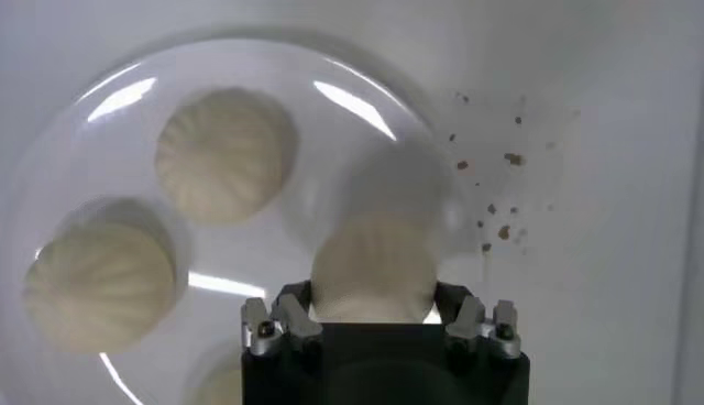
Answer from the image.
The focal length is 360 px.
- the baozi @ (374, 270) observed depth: 226 mm
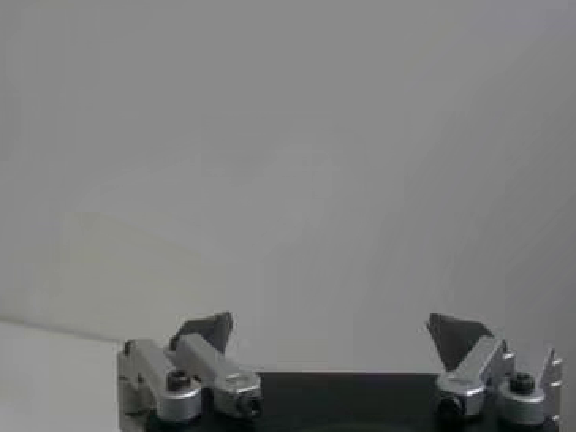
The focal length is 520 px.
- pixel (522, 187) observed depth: 550 mm
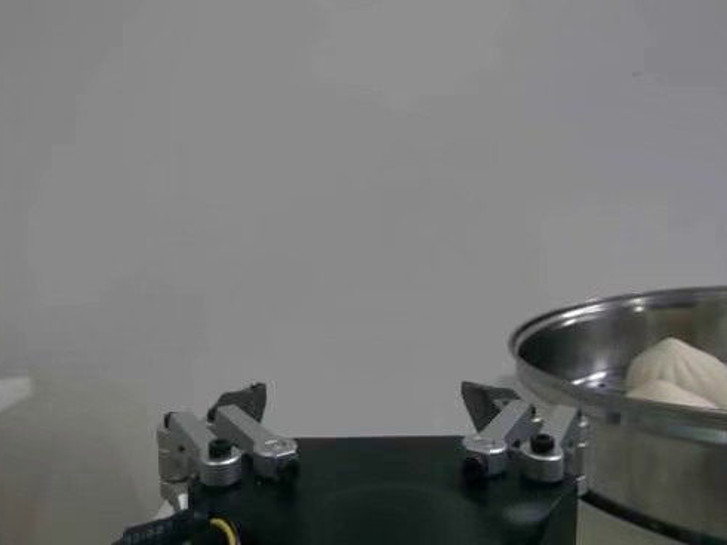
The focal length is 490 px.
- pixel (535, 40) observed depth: 628 mm
